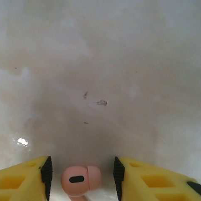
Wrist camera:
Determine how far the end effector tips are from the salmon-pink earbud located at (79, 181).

11 mm

